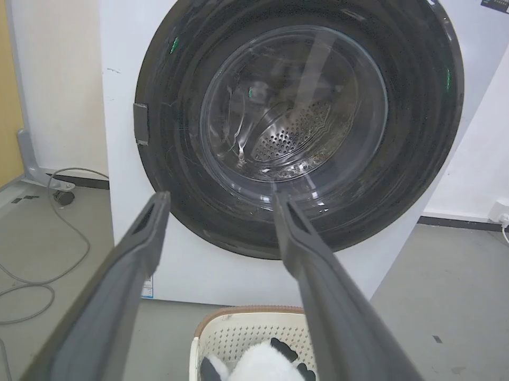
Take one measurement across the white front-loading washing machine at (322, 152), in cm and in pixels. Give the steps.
Physical size ≈ 56.6 cm
Endpoints: (107, 152), (452, 152)
Size in the image = 452 − 107 = 345 px
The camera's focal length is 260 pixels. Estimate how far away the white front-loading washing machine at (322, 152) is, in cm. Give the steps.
Distance from the camera = focal length × physical size / size in the image = 260 × 56.6 / 345 = 42.7 cm
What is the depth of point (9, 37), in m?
0.815
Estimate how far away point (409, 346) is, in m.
0.622
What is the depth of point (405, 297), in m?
0.773
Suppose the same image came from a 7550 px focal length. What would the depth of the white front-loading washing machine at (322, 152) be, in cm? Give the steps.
Distance from the camera = focal length × physical size / size in the image = 7550 × 56.6 / 345 = 1238.6 cm
